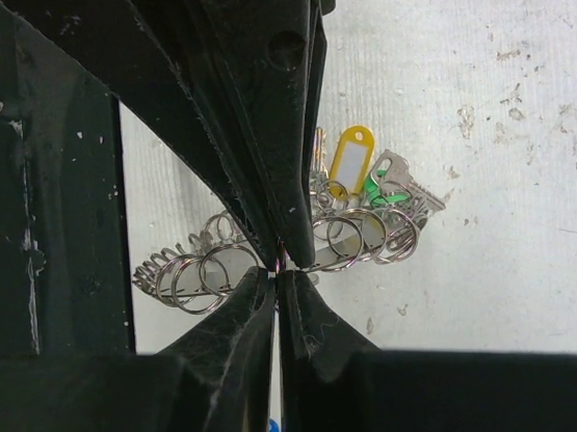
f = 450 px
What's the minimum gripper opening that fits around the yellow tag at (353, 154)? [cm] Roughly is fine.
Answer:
approximately 2 cm
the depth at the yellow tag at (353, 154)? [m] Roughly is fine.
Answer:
approximately 0.29 m
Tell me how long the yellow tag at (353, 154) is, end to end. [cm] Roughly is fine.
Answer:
approximately 5 cm
